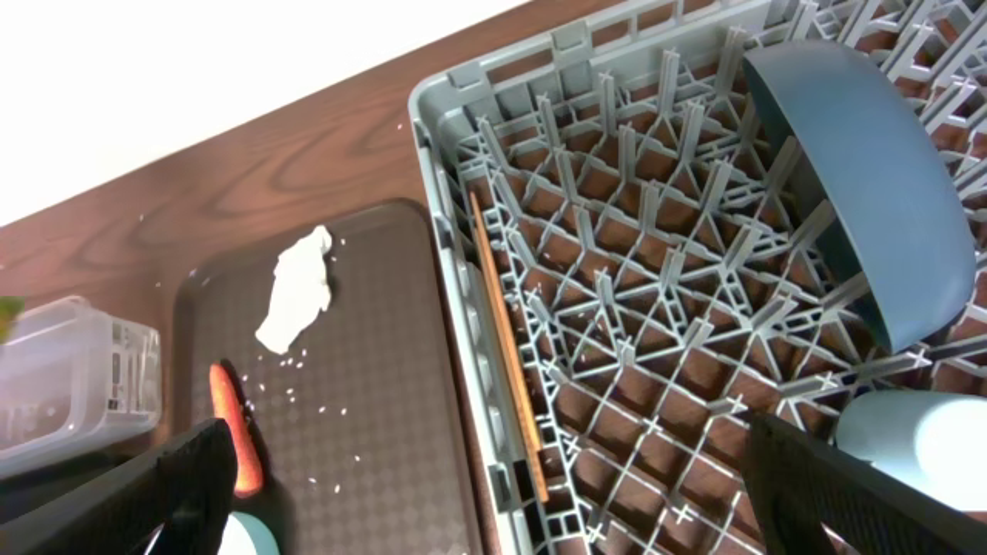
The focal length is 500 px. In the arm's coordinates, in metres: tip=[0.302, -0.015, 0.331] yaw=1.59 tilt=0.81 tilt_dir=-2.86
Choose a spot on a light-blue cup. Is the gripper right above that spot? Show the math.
Light-blue cup: at (926, 440)
Going straight down, the gripper lands at: (598, 455)
Gap right in the picture ≈ 0.181 m
Gap up in the picture ≈ 0.008 m
Picture right, in the arm's axes = (cos(yaw), sin(yaw)) = (cos(1.59), sin(1.59)) = (-0.019, 1.000)
Picture up, in the arm's axes = (-sin(yaw), cos(yaw)) = (-1.000, -0.019)
Move = gap right × picture right + gap up × picture up = 0.181 × (-0.019, 1.000) + 0.008 × (-1.000, -0.019) = (-0.011, 0.181) m
New position = tip + move = (0.302, -0.015) + (-0.011, 0.181) = (0.291, 0.166) m
Distance to move = √((-0.011)² + 0.181²) = 0.181 m
Lined up (within 0.02 m)? 0.181 ≥ 0.02, so no
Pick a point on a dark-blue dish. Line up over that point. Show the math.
Dark-blue dish: at (864, 185)
Going straight down, the gripper lands at: (598, 455)
Gap right in the picture ≈ 0.140 m
Gap up in the picture ≈ 0.116 m
Picture right, in the arm's axes = (cos(yaw), sin(yaw)) = (cos(1.59), sin(1.59)) = (-0.019, 1.000)
Picture up, in the arm's axes = (-sin(yaw), cos(yaw)) = (-1.000, -0.019)
Move = gap right × picture right + gap up × picture up = 0.140 × (-0.019, 1.000) + 0.116 × (-1.000, -0.019) = (-0.119, 0.138) m
New position = tip + move = (0.302, -0.015) + (-0.119, 0.138) = (0.183, 0.123) m
Distance to move = √((-0.119)² + 0.138²) = 0.182 m
Lined up before moving (within 0.02 m)? 0.182 ≥ 0.02, so no
